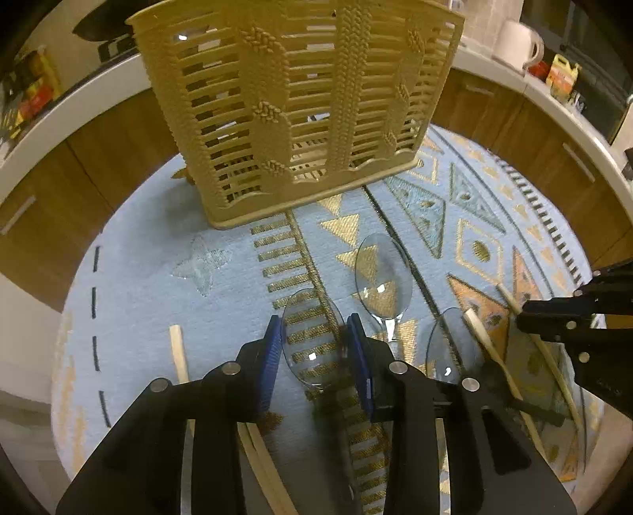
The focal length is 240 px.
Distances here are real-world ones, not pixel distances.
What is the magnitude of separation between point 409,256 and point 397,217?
32 millimetres

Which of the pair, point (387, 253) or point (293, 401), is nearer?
point (293, 401)

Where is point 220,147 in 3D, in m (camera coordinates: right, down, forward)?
(-0.049, -0.059, 0.107)

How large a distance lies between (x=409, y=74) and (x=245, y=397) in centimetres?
17.6

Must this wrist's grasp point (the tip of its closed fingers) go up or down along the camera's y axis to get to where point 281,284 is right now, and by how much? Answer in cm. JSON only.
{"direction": "up", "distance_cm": 2.2}

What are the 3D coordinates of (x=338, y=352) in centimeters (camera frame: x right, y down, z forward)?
(1.2, 4.8, 12.5)

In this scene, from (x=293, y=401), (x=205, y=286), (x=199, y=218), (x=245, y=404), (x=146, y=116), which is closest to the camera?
(x=245, y=404)

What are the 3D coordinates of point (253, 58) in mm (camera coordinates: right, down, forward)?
(-26, -84, 71)

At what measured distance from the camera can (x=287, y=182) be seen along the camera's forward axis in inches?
5.81

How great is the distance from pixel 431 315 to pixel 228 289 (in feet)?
0.407

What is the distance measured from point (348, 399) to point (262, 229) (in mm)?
117

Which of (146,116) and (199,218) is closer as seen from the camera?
(199,218)

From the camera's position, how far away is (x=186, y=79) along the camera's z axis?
68 mm

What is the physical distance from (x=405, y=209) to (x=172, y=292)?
173 millimetres

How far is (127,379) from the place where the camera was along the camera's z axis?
0.108 meters

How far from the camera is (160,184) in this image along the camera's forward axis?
18.1cm

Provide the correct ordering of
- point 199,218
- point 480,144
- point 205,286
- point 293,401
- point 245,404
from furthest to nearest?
1. point 480,144
2. point 199,218
3. point 205,286
4. point 293,401
5. point 245,404

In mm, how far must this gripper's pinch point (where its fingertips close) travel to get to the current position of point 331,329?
9

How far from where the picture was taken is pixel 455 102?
405 millimetres

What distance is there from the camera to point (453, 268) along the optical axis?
0.490 ft

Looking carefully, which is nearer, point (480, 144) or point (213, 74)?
point (213, 74)

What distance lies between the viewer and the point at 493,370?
116 mm

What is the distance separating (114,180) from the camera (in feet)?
0.851

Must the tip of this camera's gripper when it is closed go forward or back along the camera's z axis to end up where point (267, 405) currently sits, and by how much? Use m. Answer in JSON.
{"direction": "back", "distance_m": 0.054}

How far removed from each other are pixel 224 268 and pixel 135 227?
0.323ft

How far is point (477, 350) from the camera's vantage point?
123mm

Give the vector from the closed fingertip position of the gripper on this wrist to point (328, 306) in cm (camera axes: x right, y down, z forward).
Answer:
(0.7, -1.0, 0.6)
